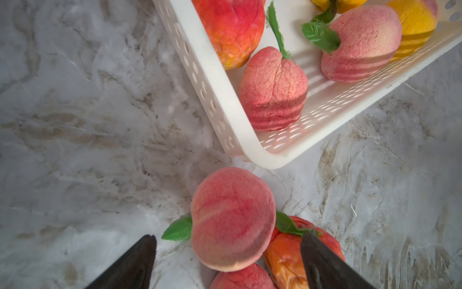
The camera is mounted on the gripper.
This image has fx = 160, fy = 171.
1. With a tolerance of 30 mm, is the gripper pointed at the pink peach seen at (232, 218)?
yep
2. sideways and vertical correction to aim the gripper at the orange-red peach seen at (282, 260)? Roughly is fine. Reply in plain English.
41 mm to the right and 39 mm down to line up with the orange-red peach seen at (282, 260).
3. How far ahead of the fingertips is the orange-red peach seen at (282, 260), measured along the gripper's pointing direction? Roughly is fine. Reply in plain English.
Estimated 14 mm.
